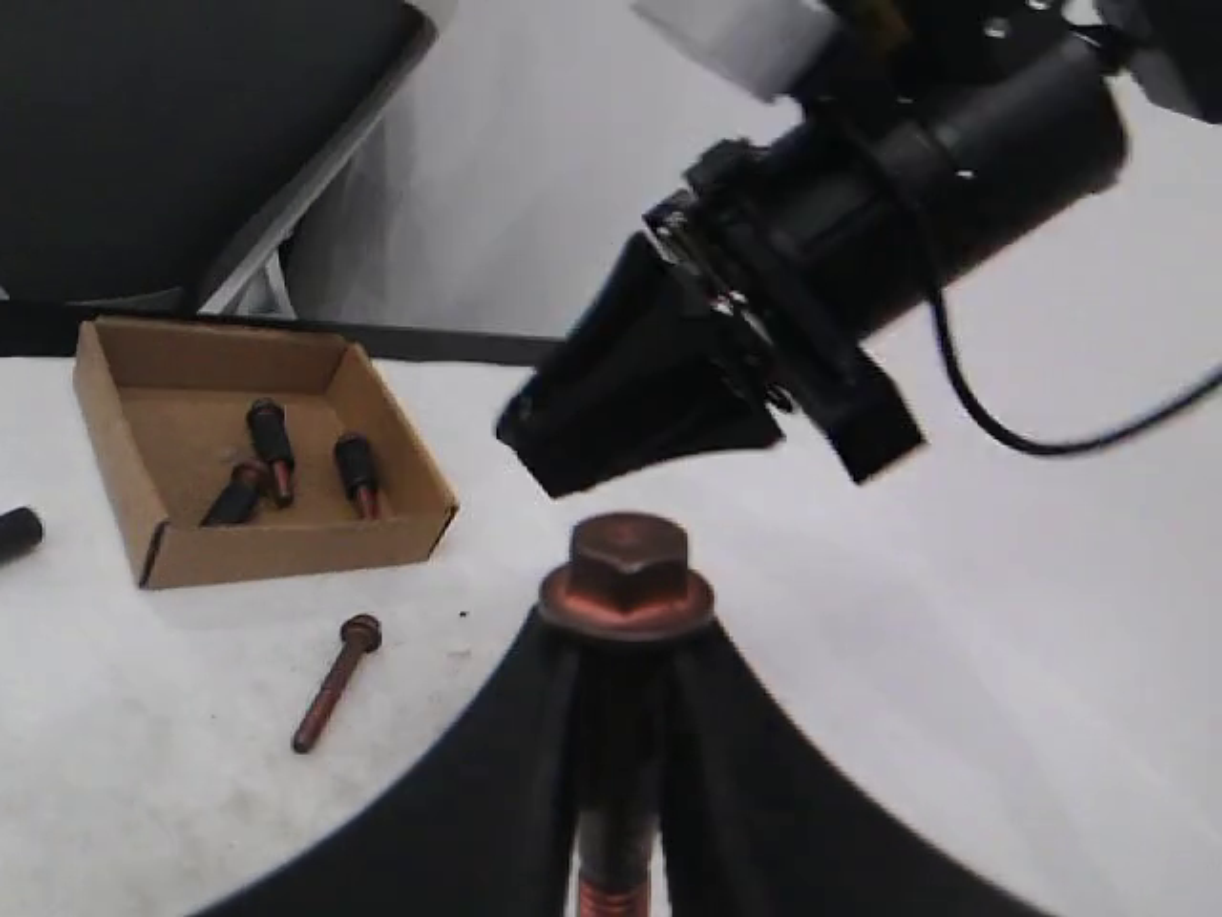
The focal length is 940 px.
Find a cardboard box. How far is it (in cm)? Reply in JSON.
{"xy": [167, 390], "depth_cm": 54.2}
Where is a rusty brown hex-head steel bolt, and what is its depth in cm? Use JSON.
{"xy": [625, 587], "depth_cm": 9.8}
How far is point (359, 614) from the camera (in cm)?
44.8
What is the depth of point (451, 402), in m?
0.680
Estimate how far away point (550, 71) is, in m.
1.093
